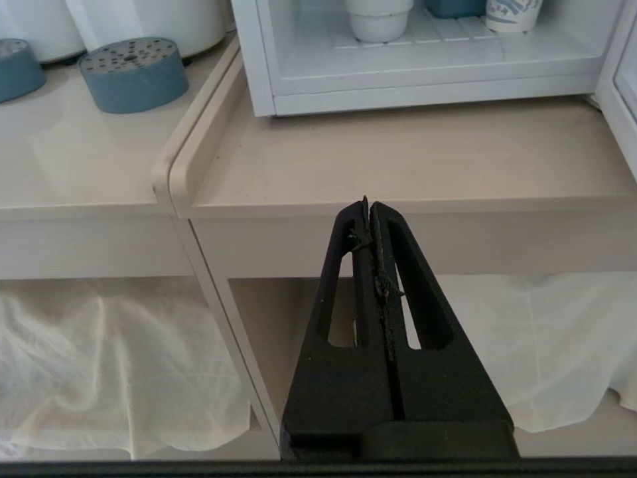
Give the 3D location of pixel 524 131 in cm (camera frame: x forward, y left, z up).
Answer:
(41.0, -20.0, 10.5)

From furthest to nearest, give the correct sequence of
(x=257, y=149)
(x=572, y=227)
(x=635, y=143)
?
1. (x=257, y=149)
2. (x=572, y=227)
3. (x=635, y=143)

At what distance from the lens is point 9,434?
76.8 centimetres

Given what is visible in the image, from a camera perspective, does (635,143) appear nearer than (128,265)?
Yes

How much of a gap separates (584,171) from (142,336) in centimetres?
64.3

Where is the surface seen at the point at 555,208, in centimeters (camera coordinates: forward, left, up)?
(34.8, -19.6, 2.5)

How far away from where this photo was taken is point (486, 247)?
1.266ft

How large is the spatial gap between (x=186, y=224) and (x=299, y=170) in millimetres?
115

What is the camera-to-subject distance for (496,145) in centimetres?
39.8

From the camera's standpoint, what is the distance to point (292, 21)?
48.6 centimetres

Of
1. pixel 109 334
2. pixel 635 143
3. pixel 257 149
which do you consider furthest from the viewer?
pixel 109 334

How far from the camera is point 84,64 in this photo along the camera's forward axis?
518mm

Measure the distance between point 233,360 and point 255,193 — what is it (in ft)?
0.907

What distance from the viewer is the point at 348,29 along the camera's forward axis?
1.620ft

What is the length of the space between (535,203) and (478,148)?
0.081m

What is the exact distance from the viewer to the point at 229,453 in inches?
29.32

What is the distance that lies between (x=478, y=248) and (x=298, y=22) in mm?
345

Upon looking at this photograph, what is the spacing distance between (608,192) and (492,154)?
0.100 meters

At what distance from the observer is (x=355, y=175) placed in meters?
0.385

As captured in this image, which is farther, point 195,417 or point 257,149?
point 195,417

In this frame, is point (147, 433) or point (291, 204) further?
point (147, 433)

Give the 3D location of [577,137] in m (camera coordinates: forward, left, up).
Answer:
(0.397, -0.245, 0.097)

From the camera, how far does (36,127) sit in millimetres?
517
